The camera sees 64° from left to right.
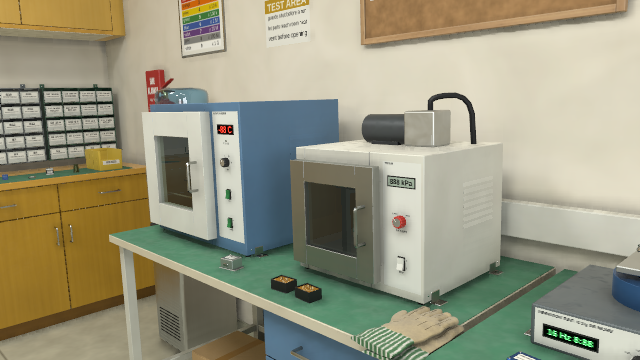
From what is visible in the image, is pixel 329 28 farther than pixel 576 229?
Yes

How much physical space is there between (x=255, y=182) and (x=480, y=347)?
91.5 cm

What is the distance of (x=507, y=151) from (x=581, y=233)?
1.077ft

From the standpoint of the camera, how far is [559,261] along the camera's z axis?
1534mm

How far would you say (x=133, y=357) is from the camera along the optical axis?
2.158 meters

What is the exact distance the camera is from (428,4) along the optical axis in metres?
1.725

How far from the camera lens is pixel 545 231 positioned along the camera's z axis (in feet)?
4.956

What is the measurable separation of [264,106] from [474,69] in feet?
2.284

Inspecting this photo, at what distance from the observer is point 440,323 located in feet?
3.680

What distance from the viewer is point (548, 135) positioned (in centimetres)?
151.0

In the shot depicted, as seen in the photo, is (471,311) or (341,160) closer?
(471,311)

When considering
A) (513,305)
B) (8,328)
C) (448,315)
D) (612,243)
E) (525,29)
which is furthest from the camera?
(8,328)

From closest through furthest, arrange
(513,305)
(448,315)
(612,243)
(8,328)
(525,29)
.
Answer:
(448,315) < (513,305) < (612,243) < (525,29) < (8,328)

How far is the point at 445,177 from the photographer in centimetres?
128.7

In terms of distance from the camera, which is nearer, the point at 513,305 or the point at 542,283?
the point at 513,305

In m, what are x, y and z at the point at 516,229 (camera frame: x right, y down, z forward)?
(0.606, 0.153, 1.575)

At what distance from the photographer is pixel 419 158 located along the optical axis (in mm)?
1223

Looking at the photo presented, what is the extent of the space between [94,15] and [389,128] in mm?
2581

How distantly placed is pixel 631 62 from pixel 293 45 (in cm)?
133.8

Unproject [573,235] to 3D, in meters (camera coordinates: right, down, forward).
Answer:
(0.722, 0.158, 1.454)

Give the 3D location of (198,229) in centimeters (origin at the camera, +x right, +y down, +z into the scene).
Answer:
(-43.8, 17.9, 184.3)

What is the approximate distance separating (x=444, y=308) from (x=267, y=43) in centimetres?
156.5

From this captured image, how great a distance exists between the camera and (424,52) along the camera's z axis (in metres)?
1.777
